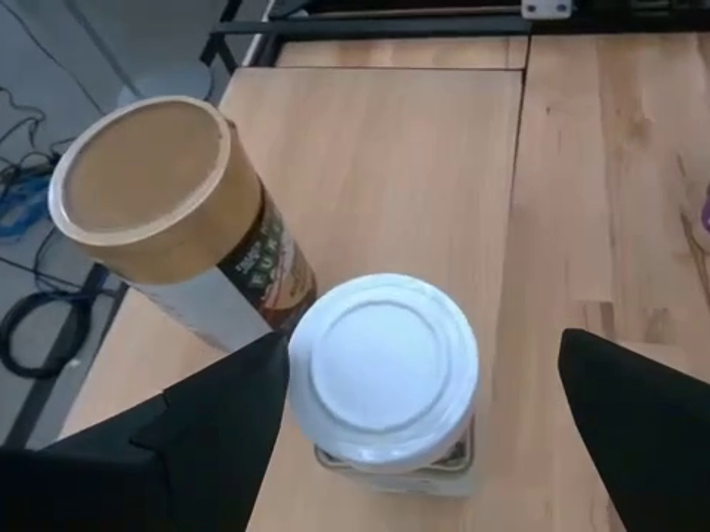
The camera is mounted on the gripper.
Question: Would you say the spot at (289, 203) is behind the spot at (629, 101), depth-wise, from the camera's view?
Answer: No.

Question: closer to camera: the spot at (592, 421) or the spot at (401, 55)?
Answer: The spot at (592, 421).

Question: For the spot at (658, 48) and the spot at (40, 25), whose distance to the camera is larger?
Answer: The spot at (40, 25).

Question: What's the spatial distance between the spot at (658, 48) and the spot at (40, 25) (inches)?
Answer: 114.2 inches.

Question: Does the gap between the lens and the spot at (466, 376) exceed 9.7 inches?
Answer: No.

